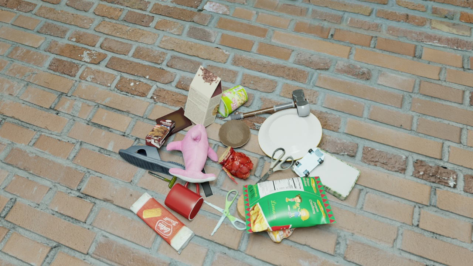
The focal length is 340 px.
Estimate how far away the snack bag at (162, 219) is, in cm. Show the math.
Opposite edges: (138, 198), (187, 244)
Actual size ≈ 21.9 cm
Size in the image = √((187 − 138)² + (244 − 198)²) = 67 px
Depth = focal length × actual size / size in the image = 340 × 21.9 / 67 = 111.1 cm
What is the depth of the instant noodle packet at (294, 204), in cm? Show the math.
Opposite edges: (244, 208), (327, 199)
Actual size ≈ 25.5 cm
Size in the image = √((327 − 244)² + (208 − 199)²) = 83 px
Depth = focal length × actual size / size in the image = 340 × 25.5 / 83 = 104.5 cm
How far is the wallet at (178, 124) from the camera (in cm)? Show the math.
Opposite edges: (157, 124), (184, 110)
Actual size ≈ 11.5 cm
Size in the image = √((184 − 157)² + (124 − 110)²) = 30 px
Depth = focal length × actual size / size in the image = 340 × 11.5 / 30 = 130.3 cm
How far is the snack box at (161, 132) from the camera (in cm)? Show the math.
Opposite edges: (169, 119), (150, 146)
Actual size ≈ 11.4 cm
Size in the image = √((169 − 150)² + (146 − 119)²) = 33 px
Depth = focal length × actual size / size in the image = 340 × 11.4 / 33 = 117.5 cm
